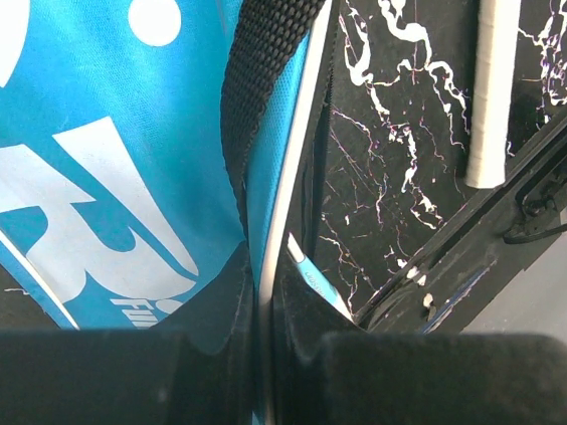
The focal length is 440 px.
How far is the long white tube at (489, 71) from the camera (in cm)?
30.1
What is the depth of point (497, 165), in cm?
35.2
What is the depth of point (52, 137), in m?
0.20
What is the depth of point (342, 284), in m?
0.35
